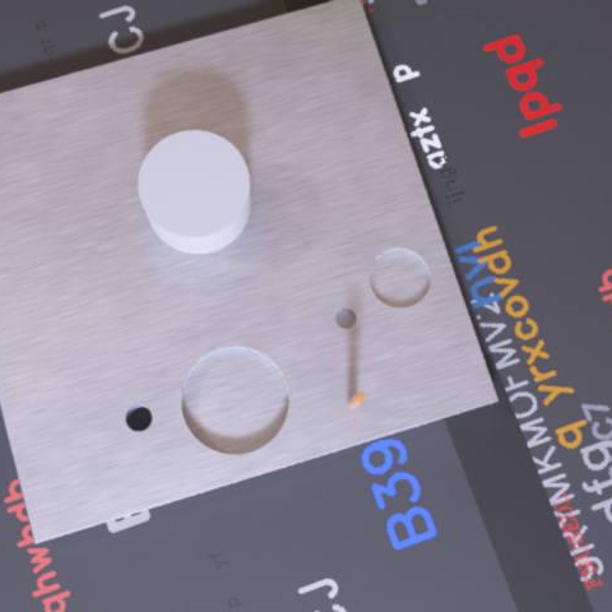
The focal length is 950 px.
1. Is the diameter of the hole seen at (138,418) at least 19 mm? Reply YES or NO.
NO.
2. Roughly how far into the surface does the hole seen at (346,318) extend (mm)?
7
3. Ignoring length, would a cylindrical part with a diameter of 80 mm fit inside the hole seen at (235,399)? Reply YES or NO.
NO.
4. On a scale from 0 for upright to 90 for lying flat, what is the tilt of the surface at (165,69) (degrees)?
90
